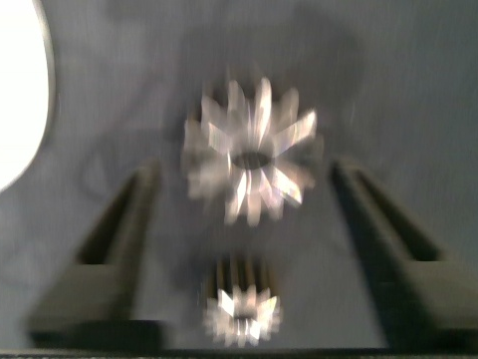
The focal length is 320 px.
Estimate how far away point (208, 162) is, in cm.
13.9
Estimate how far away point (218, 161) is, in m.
0.138
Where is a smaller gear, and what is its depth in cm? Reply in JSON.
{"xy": [242, 318], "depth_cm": 17.1}
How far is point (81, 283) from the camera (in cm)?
7.1
